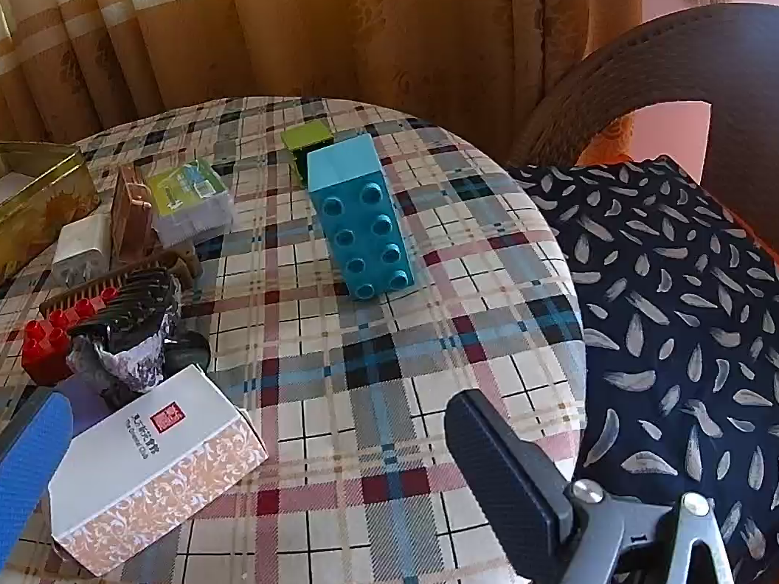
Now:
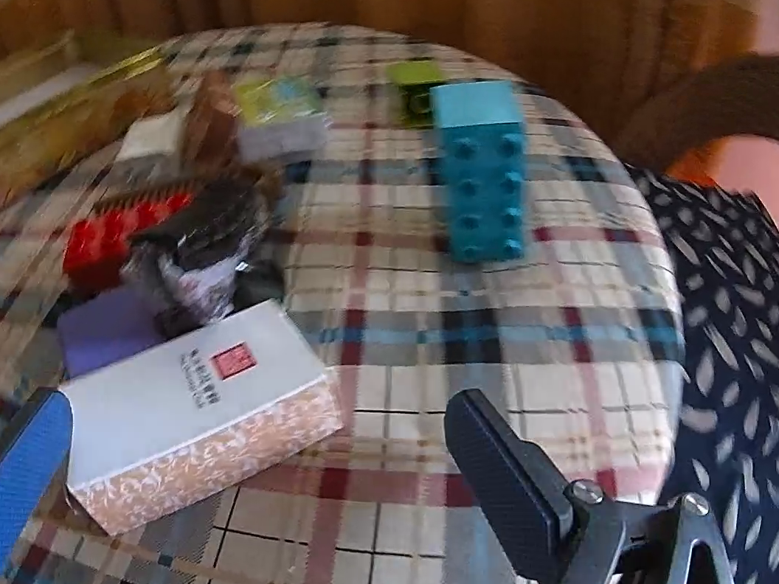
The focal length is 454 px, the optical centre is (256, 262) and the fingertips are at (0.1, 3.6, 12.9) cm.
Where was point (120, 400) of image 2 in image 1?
[83, 464]
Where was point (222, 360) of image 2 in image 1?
[158, 418]
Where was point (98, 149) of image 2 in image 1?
[36, 255]
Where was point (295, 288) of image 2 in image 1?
[219, 351]
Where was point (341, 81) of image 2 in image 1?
[243, 154]
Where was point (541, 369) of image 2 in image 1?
[437, 376]
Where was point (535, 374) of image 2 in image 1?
[432, 381]
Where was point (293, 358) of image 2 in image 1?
[213, 407]
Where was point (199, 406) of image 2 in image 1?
[145, 456]
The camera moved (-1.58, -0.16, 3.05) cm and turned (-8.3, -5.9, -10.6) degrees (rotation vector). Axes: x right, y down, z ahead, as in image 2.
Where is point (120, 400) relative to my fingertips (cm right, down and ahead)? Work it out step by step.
Same point in image 1: (83, 464)
Lens distortion: too large to triangulate
Depth ≈ 12.2 cm
Right of the camera ≈ -3.9 cm
Down from the camera ≈ 4.0 cm
Offset = (right, down, depth) − fingertips = (-3.9, 4.0, 12.2) − (0.1, 3.6, 12.9) = (-4.0, 0.4, -0.7) cm
If I closed now, would that point be between the fingertips? maybe
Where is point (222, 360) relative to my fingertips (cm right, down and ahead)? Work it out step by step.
Same point in image 1: (158, 418)
Lens distortion: too large to triangulate
Depth ≈ 12.8 cm
Right of the camera = (x − centre x) × depth / focal length = (222 − 256) × 12.8 / 454 = -1.0 cm
Down from the camera = (y − centre y) × depth / focal length = (360 − 262) × 12.8 / 454 = 2.8 cm
Offset = (right, down, depth) − fingertips = (-1.0, 2.8, 12.8) − (0.1, 3.6, 12.9) = (-1.1, -0.8, -0.1) cm
If I closed now, would that point be between the fingertips? yes
